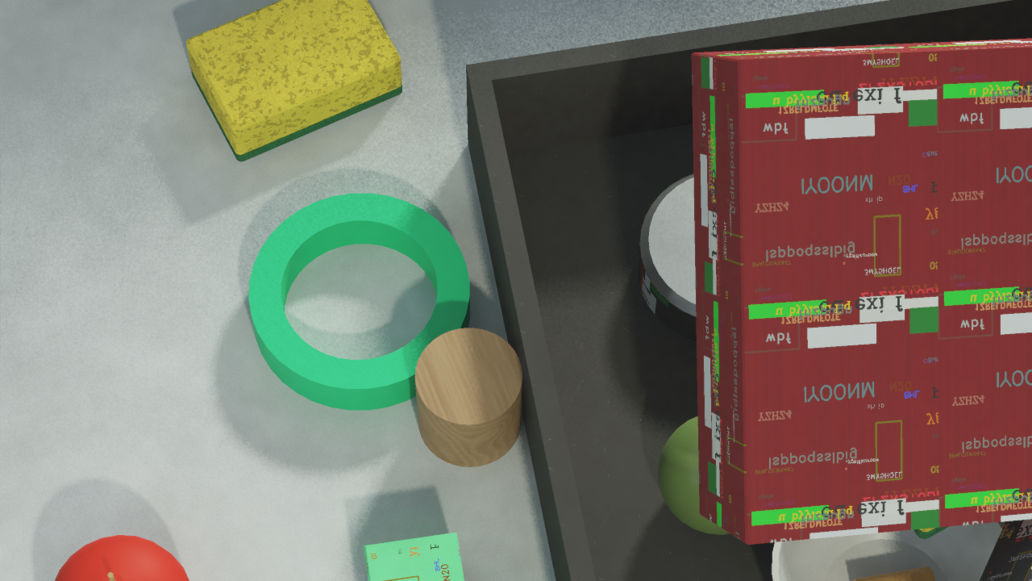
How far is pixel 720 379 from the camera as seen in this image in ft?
3.801

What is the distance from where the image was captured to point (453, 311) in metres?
1.331

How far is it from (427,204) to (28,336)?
8.18 inches

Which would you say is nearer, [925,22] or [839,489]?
[839,489]

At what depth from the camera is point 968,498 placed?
116.4 centimetres

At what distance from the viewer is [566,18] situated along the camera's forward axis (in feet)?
4.713

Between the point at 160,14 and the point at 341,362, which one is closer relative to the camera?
the point at 341,362

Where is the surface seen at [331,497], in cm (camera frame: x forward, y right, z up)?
(131.2, -8.8, -9.8)

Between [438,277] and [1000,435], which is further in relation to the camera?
[438,277]

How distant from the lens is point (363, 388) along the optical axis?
1312 millimetres

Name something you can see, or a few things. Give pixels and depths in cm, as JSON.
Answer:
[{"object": "cylinder", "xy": [469, 397], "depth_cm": 128.3}, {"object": "sponge", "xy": [293, 70], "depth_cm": 138.2}]

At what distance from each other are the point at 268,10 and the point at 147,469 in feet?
0.806

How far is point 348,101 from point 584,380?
0.191 m

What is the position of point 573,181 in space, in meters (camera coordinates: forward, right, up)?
(1.388, 0.029, 0.055)

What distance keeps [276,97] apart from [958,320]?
1.287ft

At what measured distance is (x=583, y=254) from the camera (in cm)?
136.9

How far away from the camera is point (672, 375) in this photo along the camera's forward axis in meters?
1.339

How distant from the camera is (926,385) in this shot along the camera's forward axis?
1152 mm
